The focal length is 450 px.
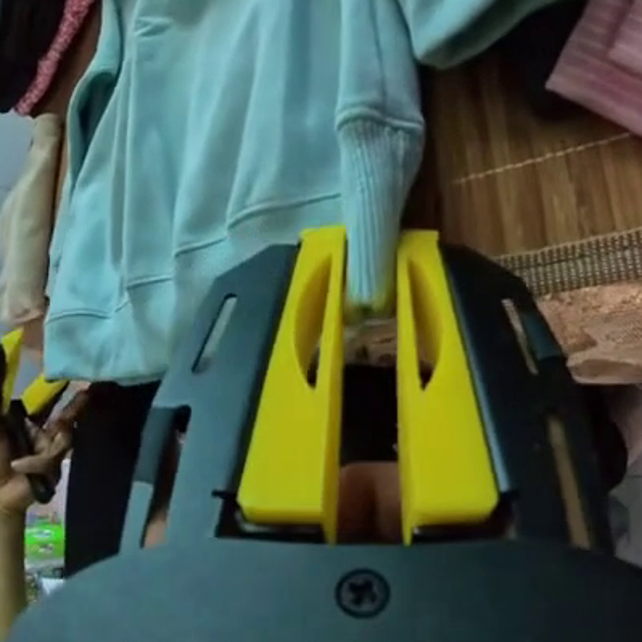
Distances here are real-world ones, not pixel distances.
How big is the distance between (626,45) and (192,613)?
14.8cm

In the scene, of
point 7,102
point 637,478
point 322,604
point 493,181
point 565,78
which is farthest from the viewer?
point 7,102

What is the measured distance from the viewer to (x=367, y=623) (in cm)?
4.7

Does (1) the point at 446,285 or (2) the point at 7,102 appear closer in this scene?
(1) the point at 446,285

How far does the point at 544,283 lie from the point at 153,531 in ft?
0.40

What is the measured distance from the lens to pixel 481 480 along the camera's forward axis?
0.213 ft

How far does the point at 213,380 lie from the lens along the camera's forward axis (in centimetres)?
8.2

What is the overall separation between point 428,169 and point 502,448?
0.12 meters

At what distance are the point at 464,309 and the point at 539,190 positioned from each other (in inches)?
2.62

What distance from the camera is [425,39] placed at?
0.13 metres

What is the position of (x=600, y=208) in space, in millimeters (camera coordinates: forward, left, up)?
(112, -82, 31)

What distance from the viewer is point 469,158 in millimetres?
144

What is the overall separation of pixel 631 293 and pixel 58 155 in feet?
2.82

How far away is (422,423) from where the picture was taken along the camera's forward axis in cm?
7.3

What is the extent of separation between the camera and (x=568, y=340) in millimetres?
141

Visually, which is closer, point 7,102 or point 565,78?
point 565,78

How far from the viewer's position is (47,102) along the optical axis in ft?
2.87

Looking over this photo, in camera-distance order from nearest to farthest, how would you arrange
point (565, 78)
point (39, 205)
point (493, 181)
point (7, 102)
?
point (565, 78)
point (493, 181)
point (39, 205)
point (7, 102)

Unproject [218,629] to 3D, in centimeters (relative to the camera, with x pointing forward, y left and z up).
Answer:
(4.8, 1.3, -3.8)

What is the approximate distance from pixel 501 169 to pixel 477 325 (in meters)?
0.08

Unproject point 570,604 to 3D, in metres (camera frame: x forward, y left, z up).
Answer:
(0.045, -0.029, -0.036)

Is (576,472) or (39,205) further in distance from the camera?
(39,205)

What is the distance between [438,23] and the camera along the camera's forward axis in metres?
0.12
